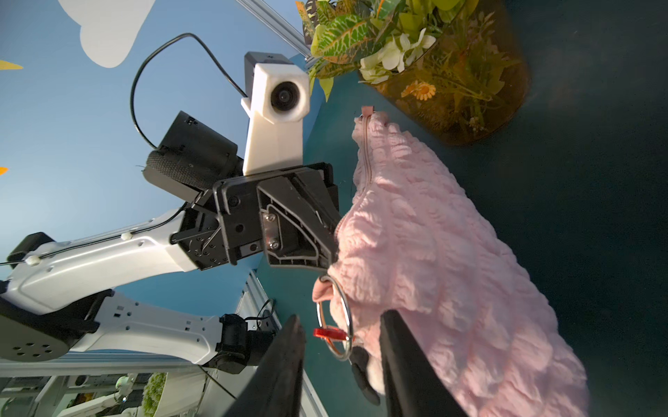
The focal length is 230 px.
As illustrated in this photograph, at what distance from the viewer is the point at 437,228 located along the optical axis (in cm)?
14.2

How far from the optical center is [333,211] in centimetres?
16.4

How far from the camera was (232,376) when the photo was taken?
657mm

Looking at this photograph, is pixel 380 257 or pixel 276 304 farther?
pixel 276 304

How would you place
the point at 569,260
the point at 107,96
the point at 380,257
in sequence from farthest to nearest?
the point at 107,96, the point at 569,260, the point at 380,257

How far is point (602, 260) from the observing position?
0.667 ft

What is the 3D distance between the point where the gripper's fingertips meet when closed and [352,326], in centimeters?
2.2

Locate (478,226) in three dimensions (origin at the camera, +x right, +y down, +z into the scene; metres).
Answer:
(0.094, 0.019, 0.153)

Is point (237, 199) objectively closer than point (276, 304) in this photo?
Yes

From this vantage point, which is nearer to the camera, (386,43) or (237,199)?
(237,199)

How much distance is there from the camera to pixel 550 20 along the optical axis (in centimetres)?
30.9

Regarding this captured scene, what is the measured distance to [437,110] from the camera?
30.3 cm

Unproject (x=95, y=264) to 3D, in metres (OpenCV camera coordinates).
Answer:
(-0.287, 0.079, 0.279)

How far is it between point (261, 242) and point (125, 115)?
2.151 ft

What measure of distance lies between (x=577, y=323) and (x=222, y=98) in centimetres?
82.5

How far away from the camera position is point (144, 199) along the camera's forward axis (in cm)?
64.2

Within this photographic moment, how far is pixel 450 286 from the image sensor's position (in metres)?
0.123

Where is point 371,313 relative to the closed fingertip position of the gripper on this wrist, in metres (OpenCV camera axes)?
(0.017, 0.004, 0.020)

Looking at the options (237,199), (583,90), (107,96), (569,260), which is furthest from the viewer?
(107,96)

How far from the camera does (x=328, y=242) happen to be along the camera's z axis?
143mm

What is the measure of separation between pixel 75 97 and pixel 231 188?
2.241 ft

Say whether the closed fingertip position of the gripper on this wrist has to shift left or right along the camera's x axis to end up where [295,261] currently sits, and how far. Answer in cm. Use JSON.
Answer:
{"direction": "left", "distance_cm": 2.9}

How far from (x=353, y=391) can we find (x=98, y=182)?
73.3cm

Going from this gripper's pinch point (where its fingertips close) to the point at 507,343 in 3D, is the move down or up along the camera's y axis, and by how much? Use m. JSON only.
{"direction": "down", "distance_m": 0.020}

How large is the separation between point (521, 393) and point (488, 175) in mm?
244

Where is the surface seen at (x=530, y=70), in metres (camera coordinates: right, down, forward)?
(0.258, -0.152, 0.308)
